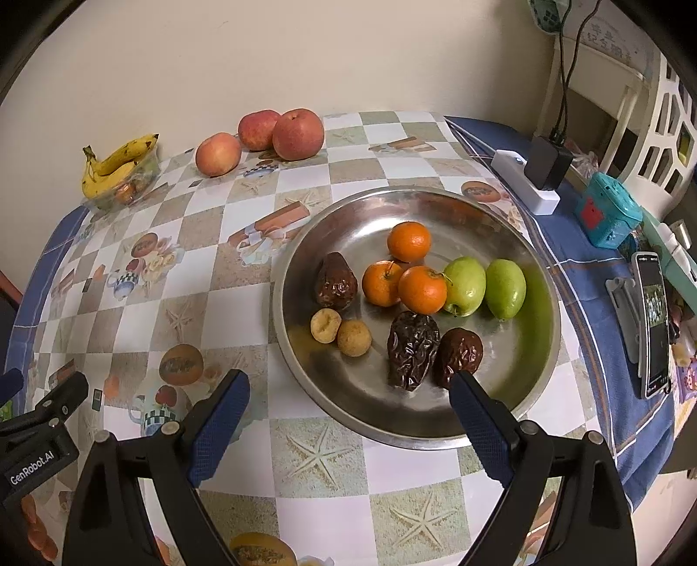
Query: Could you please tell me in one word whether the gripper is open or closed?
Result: Open
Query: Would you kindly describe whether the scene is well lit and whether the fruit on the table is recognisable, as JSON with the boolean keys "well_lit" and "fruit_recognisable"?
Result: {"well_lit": true, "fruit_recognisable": true}
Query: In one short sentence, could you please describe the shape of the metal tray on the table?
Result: The metal tray is round.
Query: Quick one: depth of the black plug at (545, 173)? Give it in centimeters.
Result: 24 cm
